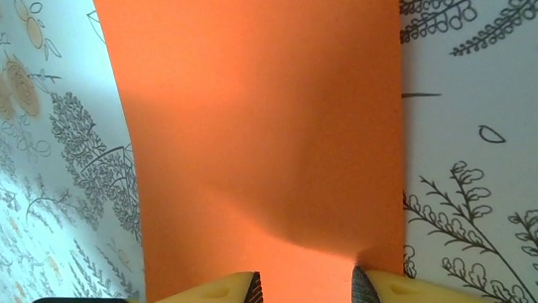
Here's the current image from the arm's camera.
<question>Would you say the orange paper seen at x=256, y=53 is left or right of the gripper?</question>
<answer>For the orange paper seen at x=256, y=53, it's left.</answer>
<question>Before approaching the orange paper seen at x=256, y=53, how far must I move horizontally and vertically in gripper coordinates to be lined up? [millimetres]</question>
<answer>Move 12 millimetres left and 53 millimetres up.</answer>
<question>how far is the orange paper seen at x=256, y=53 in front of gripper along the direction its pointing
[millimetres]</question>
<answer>About 15 millimetres.</answer>
